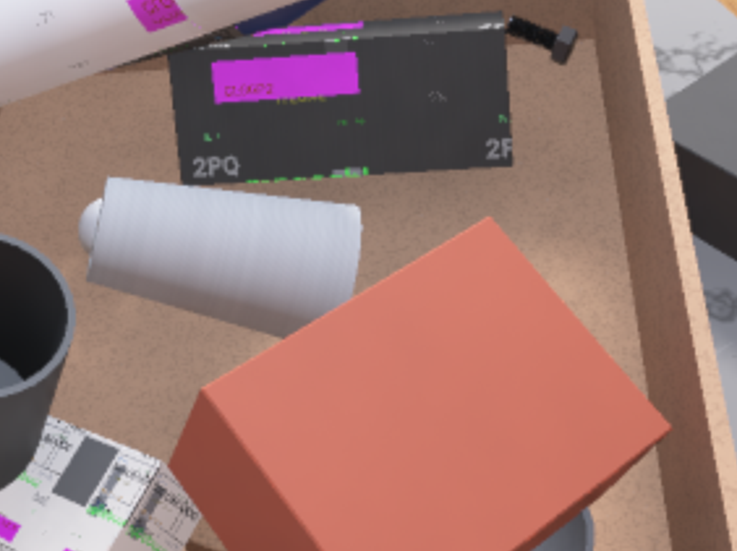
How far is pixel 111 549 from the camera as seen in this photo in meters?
0.595

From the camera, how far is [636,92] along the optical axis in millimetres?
701

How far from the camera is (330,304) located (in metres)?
0.664

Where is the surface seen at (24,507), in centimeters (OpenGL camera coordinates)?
(-14.3, -9.6, -63.0)

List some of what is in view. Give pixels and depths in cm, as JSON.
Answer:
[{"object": "box", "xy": [343, 100], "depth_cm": 82.6}]

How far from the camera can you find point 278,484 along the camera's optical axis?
0.481 metres

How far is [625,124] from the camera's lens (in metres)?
0.770

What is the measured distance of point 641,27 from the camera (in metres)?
0.689

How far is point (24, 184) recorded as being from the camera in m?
0.919

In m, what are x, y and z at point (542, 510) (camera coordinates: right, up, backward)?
(0.057, -0.076, -0.503)

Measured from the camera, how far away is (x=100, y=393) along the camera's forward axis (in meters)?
0.789
